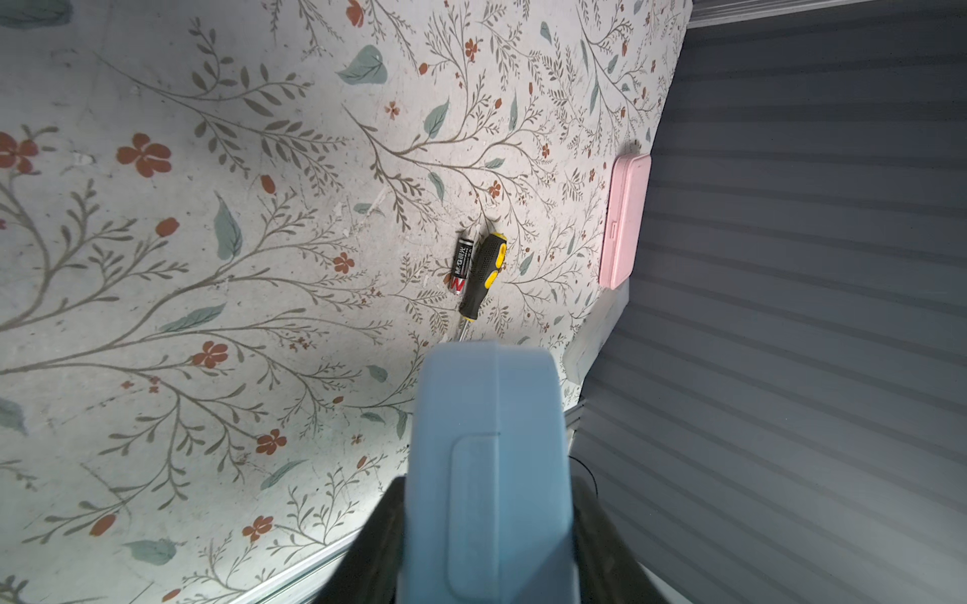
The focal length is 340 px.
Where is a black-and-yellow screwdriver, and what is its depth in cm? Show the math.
Location: (491, 254)
Edges: (461, 321), (501, 234)
Apparent size = √((501 - 461)² + (321 - 234)²) = 96 px
Actual size ≈ 8.5 cm
Depth = focal length × actual size / apparent size = 340 × 8.5 / 96 = 30.1 cm
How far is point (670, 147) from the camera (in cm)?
62.8
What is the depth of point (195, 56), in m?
0.148
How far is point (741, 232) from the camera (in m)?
0.563
